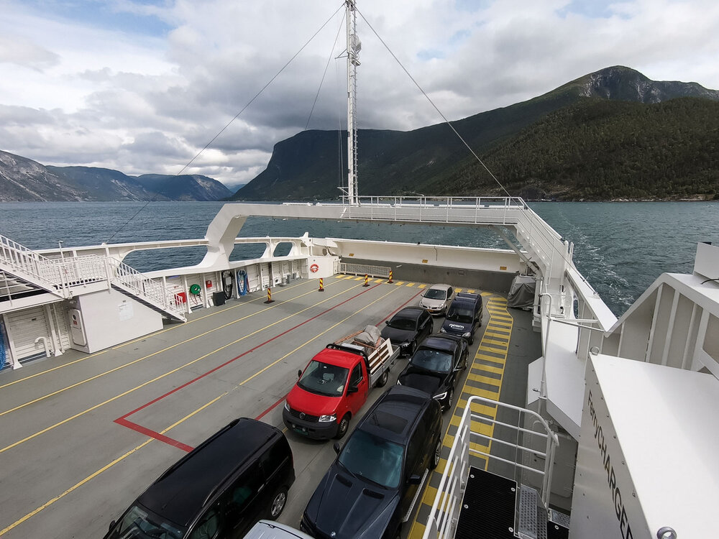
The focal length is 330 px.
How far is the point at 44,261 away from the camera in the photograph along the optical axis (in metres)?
10.8

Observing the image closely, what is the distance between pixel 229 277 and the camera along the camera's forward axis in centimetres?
1872

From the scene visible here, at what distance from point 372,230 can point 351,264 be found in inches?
1960

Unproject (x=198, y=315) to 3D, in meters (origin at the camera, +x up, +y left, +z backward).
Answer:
(-2.33, 8.06, -16.36)

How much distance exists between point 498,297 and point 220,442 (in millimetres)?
17462

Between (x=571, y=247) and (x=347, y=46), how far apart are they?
12.6m

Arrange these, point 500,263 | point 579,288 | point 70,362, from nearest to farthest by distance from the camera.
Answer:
point 579,288
point 70,362
point 500,263

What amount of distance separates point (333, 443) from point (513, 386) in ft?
19.2

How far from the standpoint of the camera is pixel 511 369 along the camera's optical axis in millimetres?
11070

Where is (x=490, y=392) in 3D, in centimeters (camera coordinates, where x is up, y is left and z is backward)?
(-365, -391, -972)

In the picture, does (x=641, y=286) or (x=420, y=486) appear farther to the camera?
(x=641, y=286)

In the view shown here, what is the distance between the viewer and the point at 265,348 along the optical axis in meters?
12.7

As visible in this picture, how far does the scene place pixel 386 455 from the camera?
5.65 meters

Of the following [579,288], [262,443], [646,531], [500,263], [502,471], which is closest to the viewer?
[646,531]

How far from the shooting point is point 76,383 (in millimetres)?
10281

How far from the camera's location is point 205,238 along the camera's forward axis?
60.5 ft

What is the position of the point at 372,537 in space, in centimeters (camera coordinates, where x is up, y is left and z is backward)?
(-383, -18, -467)

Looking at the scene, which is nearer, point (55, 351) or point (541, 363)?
point (541, 363)

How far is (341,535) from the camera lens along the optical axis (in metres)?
4.73

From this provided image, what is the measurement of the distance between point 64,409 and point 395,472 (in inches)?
374

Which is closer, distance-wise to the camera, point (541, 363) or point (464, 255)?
point (541, 363)

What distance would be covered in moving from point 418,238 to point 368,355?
48115mm

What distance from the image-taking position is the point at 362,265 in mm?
24531
